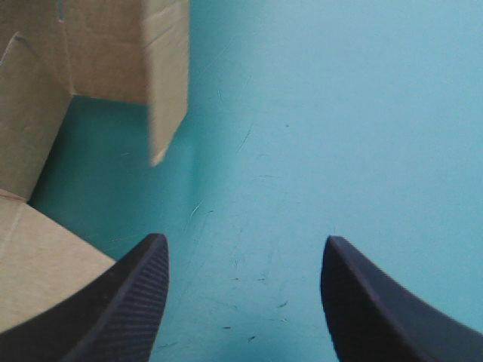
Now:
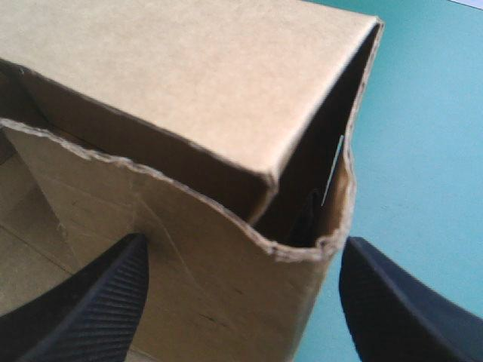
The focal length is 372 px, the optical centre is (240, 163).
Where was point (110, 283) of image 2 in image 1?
on the gripper
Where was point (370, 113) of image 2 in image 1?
out of view
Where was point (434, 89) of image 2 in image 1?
out of view
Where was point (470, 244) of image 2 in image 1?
[270, 65]
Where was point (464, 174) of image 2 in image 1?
[262, 20]
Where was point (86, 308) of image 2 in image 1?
on the gripper
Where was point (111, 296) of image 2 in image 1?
on the gripper
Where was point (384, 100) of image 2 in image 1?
out of view
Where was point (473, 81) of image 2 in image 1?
out of view
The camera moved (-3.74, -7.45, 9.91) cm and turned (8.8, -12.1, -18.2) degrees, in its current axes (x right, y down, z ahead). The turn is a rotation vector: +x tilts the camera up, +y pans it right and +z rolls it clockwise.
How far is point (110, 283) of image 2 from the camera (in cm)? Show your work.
Match in image 1: it moves with the camera, so can't triangulate
Depth ≈ 9.1 cm
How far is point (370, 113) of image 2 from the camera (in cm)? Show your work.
Match in image 1: out of view, so can't triangulate
Depth ≈ 36.1 cm
